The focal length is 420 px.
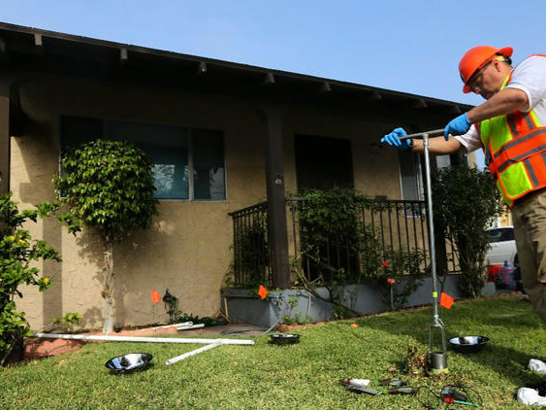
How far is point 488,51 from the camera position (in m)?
2.44

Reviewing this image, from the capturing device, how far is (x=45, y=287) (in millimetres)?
3410

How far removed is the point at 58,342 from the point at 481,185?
5675 mm

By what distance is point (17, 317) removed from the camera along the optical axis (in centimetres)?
328

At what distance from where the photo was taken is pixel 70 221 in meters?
4.30

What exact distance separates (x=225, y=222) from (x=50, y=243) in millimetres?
2266

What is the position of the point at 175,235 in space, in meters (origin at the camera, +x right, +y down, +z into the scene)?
(-1.34, 0.42, 5.69)

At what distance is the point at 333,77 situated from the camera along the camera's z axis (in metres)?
5.45

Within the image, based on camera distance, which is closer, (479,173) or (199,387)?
(199,387)

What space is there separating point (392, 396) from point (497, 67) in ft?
6.35

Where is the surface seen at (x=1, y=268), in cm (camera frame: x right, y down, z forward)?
(-214, 50, 327)

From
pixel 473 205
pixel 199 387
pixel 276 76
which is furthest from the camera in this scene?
pixel 473 205

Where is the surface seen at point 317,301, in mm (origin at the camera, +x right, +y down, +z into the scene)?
(542, 1177, 5096)

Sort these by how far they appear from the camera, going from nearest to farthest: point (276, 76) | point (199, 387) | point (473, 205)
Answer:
point (199, 387) < point (276, 76) < point (473, 205)

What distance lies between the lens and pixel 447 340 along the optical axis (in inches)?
131

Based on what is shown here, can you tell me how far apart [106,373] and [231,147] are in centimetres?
398

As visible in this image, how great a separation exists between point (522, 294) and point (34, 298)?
6.76 meters

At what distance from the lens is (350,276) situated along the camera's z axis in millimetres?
5461

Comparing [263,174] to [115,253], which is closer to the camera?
[115,253]

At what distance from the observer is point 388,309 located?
553 cm

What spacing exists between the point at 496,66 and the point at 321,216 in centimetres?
292

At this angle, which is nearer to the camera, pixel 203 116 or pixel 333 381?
pixel 333 381

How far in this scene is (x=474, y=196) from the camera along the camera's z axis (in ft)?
19.3
